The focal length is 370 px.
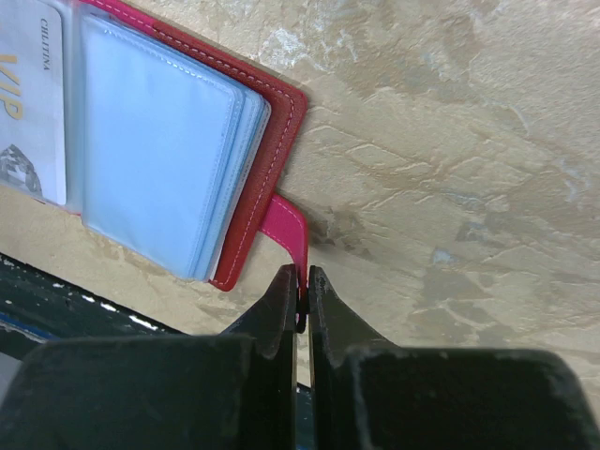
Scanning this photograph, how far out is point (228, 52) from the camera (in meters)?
0.124

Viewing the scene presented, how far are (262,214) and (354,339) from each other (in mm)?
84

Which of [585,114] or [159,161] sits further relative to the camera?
[159,161]

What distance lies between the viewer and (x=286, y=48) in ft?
0.389

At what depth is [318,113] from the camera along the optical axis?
12.8 centimetres

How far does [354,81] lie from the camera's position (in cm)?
11.9

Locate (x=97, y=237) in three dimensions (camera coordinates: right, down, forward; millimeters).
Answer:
(-111, 4, 193)

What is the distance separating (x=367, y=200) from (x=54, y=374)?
122 mm

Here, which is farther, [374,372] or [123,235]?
[123,235]

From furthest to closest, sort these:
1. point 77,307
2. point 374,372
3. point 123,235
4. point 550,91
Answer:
point 77,307, point 123,235, point 550,91, point 374,372

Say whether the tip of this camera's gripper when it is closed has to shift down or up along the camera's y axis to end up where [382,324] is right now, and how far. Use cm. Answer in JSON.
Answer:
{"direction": "down", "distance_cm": 2.7}

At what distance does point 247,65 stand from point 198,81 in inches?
0.67

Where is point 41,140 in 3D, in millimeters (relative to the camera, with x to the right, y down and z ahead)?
(-108, -37, 149)

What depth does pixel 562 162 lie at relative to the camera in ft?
0.386

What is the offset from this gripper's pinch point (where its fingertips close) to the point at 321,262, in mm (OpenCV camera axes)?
(8, -4, 16)

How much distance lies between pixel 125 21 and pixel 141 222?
7.6 centimetres

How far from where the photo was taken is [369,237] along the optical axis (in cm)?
15.2

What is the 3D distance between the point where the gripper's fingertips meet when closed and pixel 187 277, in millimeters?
55

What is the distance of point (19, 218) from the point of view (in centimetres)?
20.0

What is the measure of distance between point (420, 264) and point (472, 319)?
0.038 meters

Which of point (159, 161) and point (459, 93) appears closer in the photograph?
point (459, 93)

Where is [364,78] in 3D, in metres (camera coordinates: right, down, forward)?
(0.018, -0.049, 0.118)

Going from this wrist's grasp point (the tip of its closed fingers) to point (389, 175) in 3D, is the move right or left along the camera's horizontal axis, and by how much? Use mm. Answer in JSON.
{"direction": "right", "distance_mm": 31}

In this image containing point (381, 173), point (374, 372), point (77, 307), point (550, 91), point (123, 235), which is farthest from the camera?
point (77, 307)

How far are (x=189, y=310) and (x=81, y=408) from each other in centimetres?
18.7

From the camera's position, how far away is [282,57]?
4.75 inches

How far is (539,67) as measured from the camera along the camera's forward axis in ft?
0.344
